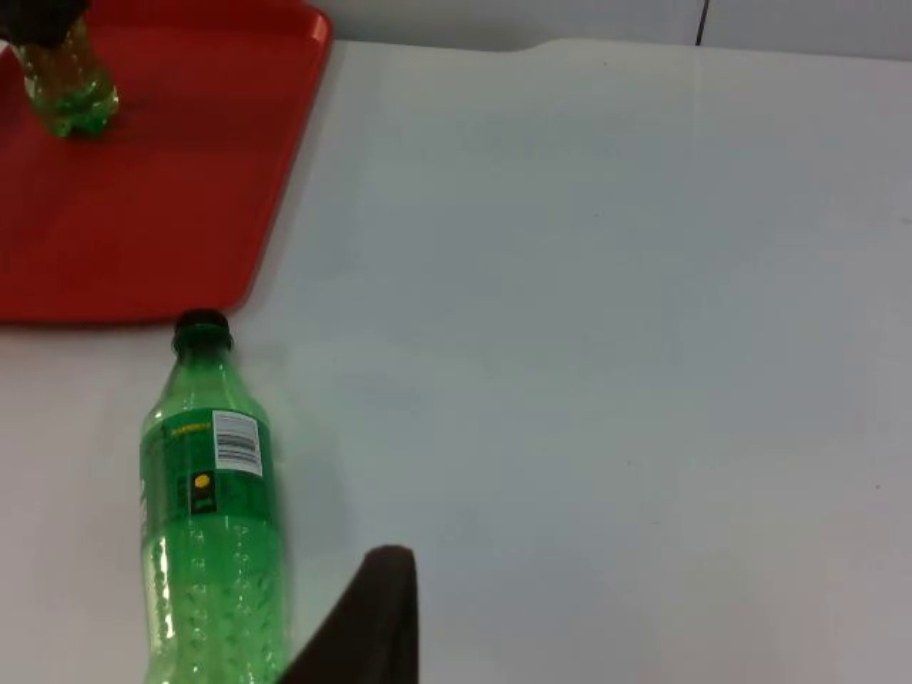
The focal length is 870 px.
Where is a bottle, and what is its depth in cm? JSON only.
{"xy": [210, 516], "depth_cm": 37.3}
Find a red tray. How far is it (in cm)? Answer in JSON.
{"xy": [140, 221], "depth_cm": 57.2}
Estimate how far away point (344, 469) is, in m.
0.454
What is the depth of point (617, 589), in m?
0.410
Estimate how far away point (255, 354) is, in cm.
50.4
